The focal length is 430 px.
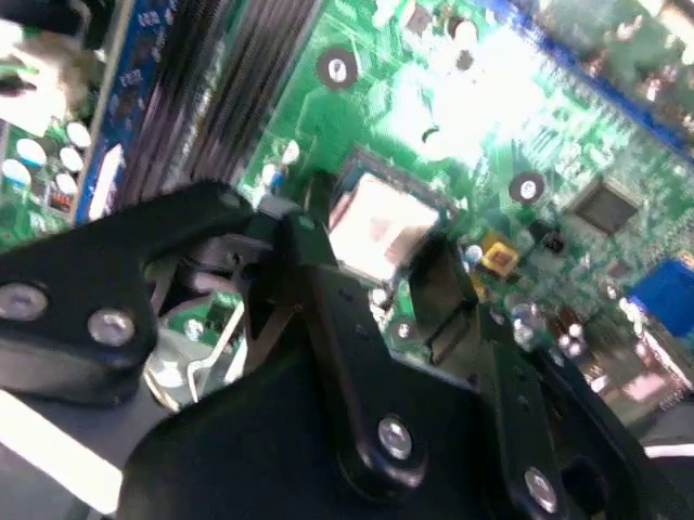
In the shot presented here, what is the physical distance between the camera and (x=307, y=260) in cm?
9.7

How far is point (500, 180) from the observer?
0.475ft

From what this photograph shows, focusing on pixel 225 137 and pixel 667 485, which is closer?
pixel 667 485

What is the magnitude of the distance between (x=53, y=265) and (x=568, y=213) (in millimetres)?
153

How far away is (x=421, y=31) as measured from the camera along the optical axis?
0.119 meters

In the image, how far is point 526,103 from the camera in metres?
0.130

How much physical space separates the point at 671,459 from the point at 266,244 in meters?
0.144

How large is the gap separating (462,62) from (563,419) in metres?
0.100

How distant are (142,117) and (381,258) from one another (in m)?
0.089

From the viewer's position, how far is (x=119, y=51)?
9.2cm

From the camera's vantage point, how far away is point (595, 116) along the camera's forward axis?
133 mm

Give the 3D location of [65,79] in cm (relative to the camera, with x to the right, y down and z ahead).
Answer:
(-7.2, -4.6, 10.9)

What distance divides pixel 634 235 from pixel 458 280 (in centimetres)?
7.8

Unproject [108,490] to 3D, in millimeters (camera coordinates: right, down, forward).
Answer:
(-32, 32, 58)

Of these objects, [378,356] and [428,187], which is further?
[428,187]

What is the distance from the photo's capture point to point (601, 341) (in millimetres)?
173

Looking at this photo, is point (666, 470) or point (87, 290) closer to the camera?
point (87, 290)

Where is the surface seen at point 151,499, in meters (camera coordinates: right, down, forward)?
(-0.022, 0.027, 0.048)

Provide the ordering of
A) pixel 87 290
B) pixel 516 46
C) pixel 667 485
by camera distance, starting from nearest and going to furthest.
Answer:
1. pixel 87 290
2. pixel 667 485
3. pixel 516 46

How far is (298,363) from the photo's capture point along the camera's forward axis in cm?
7.5

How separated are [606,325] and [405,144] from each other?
115 millimetres

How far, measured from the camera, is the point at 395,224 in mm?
149

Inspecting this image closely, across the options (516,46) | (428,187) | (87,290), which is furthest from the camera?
(428,187)
